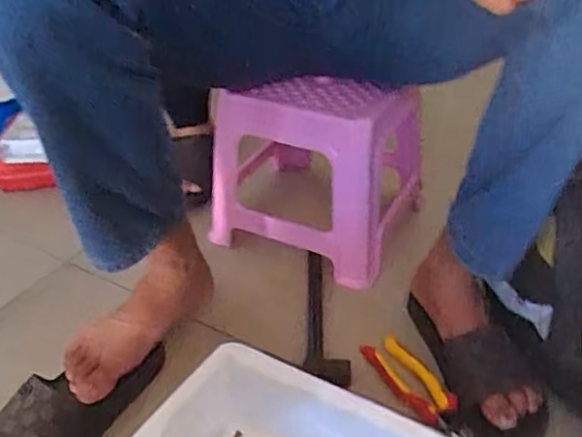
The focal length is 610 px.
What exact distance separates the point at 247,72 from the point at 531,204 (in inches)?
19.51

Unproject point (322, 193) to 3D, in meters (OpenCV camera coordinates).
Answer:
(0.066, -0.051, 1.265)

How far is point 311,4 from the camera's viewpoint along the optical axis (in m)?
0.80

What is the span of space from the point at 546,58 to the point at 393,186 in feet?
1.84

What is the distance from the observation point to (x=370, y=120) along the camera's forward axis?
80.9 cm

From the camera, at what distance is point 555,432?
2.238 feet

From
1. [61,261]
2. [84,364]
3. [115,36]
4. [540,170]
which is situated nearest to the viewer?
[115,36]

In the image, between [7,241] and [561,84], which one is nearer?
[561,84]

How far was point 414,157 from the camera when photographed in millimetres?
1055

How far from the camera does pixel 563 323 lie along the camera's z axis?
656mm

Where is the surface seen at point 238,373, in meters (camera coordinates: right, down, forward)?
(-0.055, 0.162, 0.629)

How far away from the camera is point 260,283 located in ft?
3.22

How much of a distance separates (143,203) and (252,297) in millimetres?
359

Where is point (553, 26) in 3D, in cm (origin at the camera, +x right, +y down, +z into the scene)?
(22.9, -16.6, 53.9)

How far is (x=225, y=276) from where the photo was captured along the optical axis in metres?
1.00

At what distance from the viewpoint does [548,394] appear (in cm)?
69.1

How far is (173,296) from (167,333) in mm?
51

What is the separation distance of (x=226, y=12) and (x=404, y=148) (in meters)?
0.38

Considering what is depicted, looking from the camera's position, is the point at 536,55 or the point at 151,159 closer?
the point at 536,55

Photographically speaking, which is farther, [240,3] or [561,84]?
[240,3]

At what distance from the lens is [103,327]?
2.557 feet

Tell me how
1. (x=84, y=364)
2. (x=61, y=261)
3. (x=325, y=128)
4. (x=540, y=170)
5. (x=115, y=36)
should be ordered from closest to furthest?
(x=115, y=36) → (x=540, y=170) → (x=84, y=364) → (x=325, y=128) → (x=61, y=261)

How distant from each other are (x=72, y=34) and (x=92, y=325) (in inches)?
15.89
